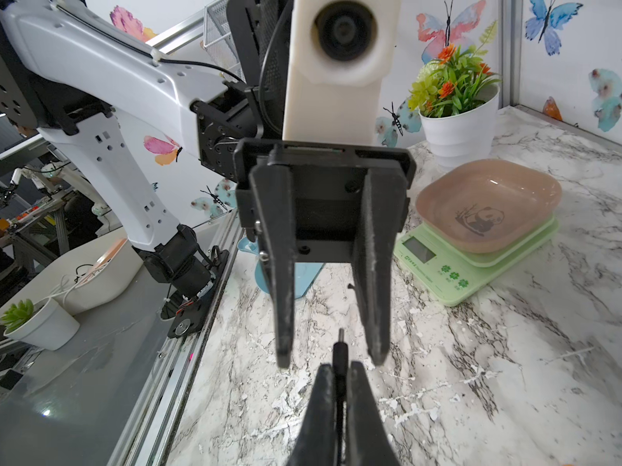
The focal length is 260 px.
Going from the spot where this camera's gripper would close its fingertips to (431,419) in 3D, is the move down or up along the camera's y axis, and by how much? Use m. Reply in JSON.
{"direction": "down", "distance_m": 0.116}

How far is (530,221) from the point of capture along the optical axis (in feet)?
0.872

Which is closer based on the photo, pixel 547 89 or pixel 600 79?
pixel 600 79

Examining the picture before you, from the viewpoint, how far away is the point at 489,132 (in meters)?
0.419

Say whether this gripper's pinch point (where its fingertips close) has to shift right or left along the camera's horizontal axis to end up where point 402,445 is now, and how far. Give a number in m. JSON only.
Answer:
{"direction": "right", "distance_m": 0.077}

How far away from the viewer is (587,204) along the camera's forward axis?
1.034 ft

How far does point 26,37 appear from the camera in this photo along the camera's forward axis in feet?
0.793

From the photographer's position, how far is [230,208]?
0.815 meters

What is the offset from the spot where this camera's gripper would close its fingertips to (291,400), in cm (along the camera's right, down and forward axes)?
(-3.1, 13.8, 22.3)

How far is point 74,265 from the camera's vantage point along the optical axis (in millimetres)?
915

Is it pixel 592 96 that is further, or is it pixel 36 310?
pixel 36 310

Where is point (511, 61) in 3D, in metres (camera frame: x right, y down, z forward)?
(0.449, -0.360, 0.545)

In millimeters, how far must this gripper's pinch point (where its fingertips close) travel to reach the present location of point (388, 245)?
59

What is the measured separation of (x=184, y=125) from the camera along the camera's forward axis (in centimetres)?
21.8

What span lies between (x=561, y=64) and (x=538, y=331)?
1.600 ft

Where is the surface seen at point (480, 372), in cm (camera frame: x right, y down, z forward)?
(17.0, 13.0, 24.8)

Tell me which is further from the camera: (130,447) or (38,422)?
(38,422)

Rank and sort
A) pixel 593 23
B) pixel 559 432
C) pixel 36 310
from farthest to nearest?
1. pixel 36 310
2. pixel 593 23
3. pixel 559 432

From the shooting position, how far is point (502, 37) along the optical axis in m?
0.531

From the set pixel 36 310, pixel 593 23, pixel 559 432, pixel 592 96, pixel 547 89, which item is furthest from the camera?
pixel 36 310

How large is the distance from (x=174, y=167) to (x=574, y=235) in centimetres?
84.0

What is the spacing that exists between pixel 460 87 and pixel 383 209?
0.394 metres

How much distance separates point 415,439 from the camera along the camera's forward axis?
0.775 feet

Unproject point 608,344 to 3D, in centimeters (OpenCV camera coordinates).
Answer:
(27.2, 9.5, 21.6)

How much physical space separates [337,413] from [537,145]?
57.2 centimetres

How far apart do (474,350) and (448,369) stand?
0.034 m

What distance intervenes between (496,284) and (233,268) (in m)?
0.484
